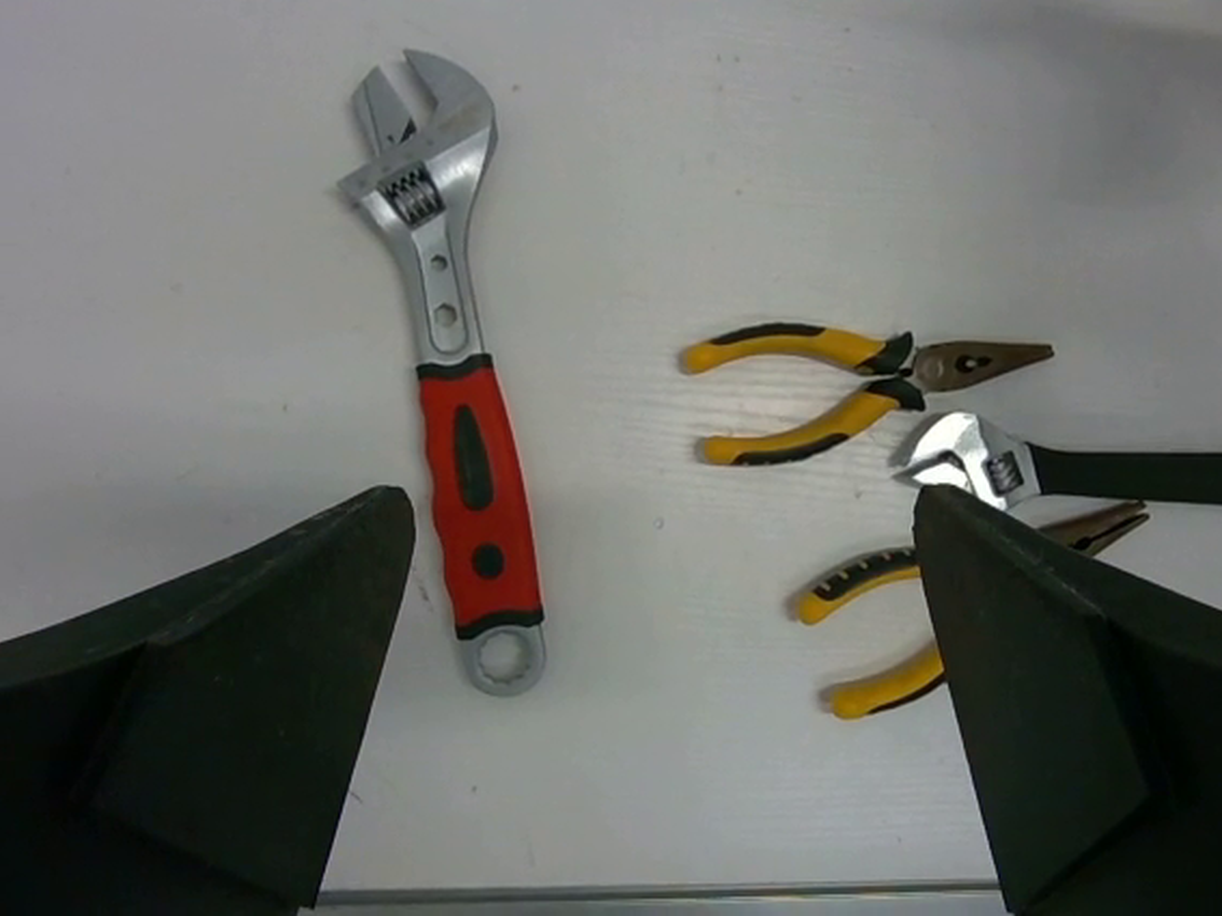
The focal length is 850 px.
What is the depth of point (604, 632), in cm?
33.9
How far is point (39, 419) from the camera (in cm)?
31.3
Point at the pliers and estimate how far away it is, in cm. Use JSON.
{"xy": [953, 365], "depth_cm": 35.8}
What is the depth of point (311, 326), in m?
0.328
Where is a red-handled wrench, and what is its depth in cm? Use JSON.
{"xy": [417, 192], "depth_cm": 32.4}
